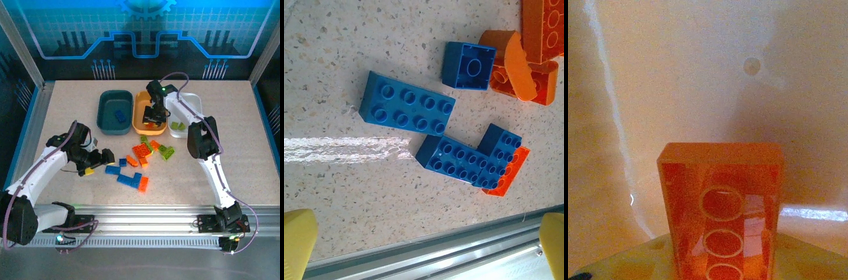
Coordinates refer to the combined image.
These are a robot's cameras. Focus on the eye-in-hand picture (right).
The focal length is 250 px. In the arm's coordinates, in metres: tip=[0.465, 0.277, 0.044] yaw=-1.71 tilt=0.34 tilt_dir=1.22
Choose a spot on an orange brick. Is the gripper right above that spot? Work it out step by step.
Orange brick: pixel (720, 208)
Spot straight below the gripper: (724, 245)
Gap right in the picture ~ 0.003 m
Gap up in the picture ~ 0.025 m
Picture right, in the arm's axes = (cos(yaw), sin(yaw)) = (cos(-1.71), sin(-1.71)) = (-0.139, -0.990)
Picture up, in the arm's axes = (-sin(yaw), cos(yaw)) = (0.990, -0.139)
Move = gap right * picture right + gap up * picture up = 0.003 * (-0.139, -0.990) + 0.025 * (0.990, -0.139) = (0.024, -0.006) m
Goal = tip + move = (0.465, 0.277) + (0.024, -0.006) = (0.489, 0.271) m
Distance to move = sqrt(0.024**2 + (-0.006)**2) = 0.025 m
Lined up (within 0.02 m)? 0.025 >= 0.02, so no
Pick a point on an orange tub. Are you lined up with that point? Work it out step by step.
Orange tub: pixel (708, 76)
Spot straight below the gripper: (724, 245)
Gap right in the picture ~ -0.013 m
Gap up in the picture ~ 0.060 m
Picture right, in the arm's axes = (cos(yaw), sin(yaw)) = (cos(-1.71), sin(-1.71)) = (-0.139, -0.990)
Picture up, in the arm's axes = (-sin(yaw), cos(yaw)) = (0.990, -0.139)
Move = gap right * picture right + gap up * picture up = -0.013 * (-0.139, -0.990) + 0.060 * (0.990, -0.139) = (0.061, 0.005) m
Goal = tip + move = (0.465, 0.277) + (0.061, 0.005) = (0.526, 0.282) m
Distance to move = sqrt(0.061**2 + 0.005**2) = 0.061 m
Lined up (within 0.02 m)? 0.061 >= 0.02, so no
